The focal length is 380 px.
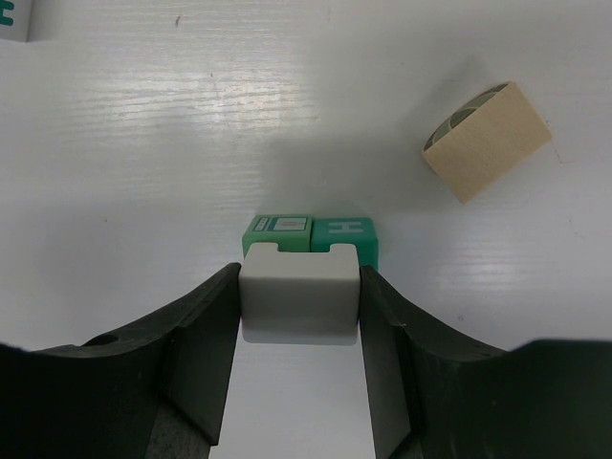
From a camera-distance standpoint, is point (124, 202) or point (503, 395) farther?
point (124, 202)

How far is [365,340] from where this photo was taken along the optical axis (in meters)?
0.12

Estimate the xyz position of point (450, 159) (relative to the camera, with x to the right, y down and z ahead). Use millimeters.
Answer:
(57, -28, 157)

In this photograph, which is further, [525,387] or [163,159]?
[163,159]

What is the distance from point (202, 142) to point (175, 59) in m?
0.04

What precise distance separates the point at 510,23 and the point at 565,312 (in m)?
0.15

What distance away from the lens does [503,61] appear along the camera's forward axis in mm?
162

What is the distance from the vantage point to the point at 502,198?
0.598ft

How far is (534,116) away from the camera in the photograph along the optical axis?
5.82 inches

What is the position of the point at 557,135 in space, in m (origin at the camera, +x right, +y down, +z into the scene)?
(0.112, -0.042, 0.172)

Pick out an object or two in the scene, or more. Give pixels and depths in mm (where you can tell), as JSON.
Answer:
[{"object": "pale grey-white notched block", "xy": [298, 295], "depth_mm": 134}, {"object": "teal letter", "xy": [1, 19]}]

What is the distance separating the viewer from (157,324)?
0.284 ft

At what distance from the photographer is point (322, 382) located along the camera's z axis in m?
0.22

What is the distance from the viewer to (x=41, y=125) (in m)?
0.18

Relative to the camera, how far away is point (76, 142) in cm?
18.1

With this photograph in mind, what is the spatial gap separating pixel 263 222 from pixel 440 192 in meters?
0.09

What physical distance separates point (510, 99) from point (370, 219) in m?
0.08

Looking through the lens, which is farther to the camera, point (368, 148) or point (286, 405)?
point (286, 405)
